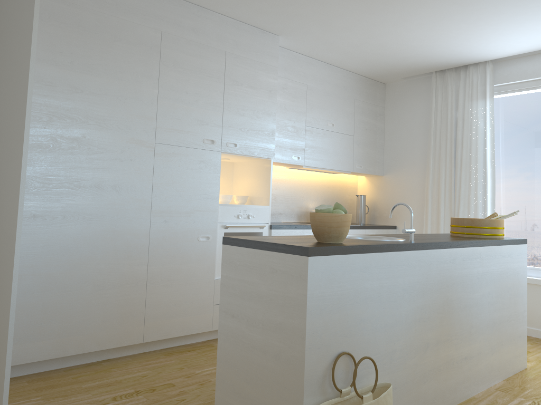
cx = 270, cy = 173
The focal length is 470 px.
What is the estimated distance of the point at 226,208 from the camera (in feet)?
12.8

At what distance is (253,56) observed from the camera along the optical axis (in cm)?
412

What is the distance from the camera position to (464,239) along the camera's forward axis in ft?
9.96

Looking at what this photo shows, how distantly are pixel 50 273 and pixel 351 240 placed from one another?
1901 mm

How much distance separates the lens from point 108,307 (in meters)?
3.19

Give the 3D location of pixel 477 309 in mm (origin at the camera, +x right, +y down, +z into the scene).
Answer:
(1307, 864, 2947)

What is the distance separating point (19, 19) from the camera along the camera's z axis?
2.22 metres

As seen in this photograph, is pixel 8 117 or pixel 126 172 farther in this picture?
pixel 126 172

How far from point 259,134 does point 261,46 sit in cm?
80

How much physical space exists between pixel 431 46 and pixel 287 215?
2.27m

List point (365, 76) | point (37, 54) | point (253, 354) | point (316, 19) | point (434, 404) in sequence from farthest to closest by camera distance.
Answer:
point (365, 76) → point (316, 19) → point (37, 54) → point (434, 404) → point (253, 354)

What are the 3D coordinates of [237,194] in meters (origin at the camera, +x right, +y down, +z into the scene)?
(-0.32, 0.21, 4.60)

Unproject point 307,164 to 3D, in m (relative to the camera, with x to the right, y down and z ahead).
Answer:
(0.38, -0.09, 4.84)

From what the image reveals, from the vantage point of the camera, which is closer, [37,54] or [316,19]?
[37,54]

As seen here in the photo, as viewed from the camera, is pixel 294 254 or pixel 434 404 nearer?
pixel 294 254

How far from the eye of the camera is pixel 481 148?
482 centimetres

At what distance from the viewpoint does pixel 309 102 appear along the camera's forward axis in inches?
193

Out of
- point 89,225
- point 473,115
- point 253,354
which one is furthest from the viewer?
point 473,115

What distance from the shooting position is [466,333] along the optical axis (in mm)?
2839

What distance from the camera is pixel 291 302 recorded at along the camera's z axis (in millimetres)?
1984

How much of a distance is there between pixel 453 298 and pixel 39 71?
9.45ft

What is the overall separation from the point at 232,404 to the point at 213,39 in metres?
2.75

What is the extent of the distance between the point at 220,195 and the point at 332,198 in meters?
1.90
